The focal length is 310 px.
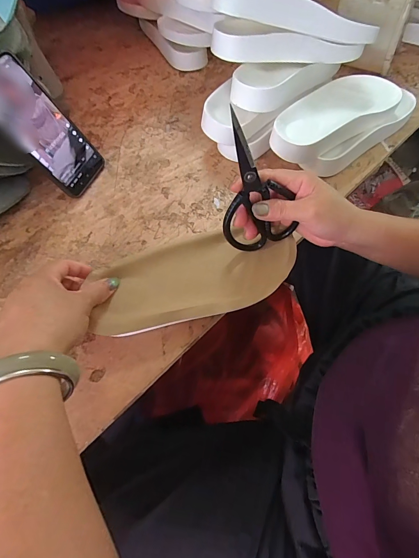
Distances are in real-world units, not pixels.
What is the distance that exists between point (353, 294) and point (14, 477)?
491 mm

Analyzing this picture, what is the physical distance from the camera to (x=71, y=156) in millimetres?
431

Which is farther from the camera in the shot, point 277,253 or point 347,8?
point 347,8

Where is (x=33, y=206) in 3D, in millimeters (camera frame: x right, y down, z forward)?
(-234, -105, 453)

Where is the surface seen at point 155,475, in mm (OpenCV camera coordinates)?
(-64, 248, 447)

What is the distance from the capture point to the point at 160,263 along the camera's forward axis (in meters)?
0.365

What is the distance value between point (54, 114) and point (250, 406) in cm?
72.8

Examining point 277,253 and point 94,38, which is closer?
point 277,253

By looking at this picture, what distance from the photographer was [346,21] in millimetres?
380

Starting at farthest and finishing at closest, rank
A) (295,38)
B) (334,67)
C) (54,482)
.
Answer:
(334,67), (295,38), (54,482)

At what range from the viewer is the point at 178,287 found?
13.97 inches

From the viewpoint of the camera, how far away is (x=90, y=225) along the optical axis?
17.12 inches

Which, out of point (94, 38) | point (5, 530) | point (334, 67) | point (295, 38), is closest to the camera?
point (5, 530)

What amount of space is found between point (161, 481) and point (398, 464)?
1.093 ft

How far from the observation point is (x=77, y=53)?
0.606 m

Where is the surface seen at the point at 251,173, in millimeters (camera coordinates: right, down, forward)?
(42, -103, 285)

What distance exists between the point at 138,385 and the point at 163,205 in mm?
232

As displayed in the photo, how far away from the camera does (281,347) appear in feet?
2.863

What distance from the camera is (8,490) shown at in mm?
206

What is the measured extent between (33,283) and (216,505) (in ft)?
1.118

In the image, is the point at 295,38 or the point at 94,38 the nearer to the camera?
the point at 295,38

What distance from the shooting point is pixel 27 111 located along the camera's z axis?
376 millimetres

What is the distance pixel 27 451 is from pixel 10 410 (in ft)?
0.097
